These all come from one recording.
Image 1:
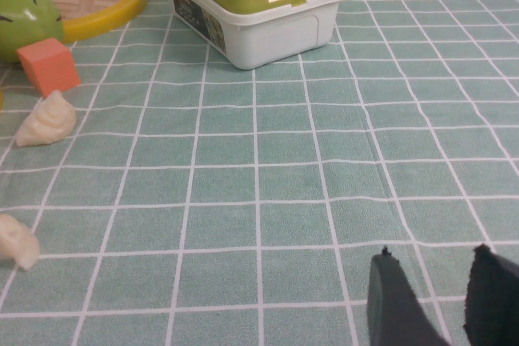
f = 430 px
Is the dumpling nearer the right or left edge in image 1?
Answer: Left.
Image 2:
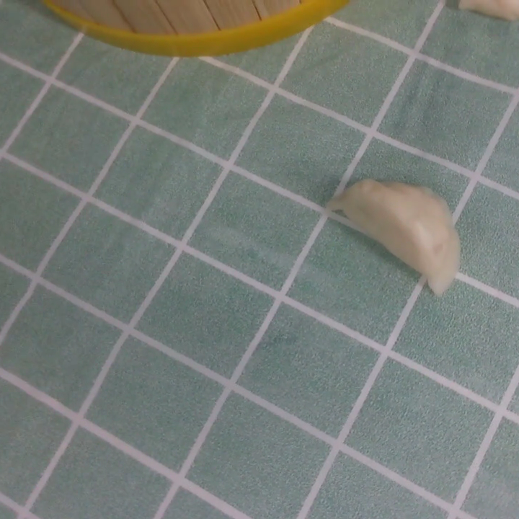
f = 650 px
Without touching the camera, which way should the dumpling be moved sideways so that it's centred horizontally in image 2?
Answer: Left.
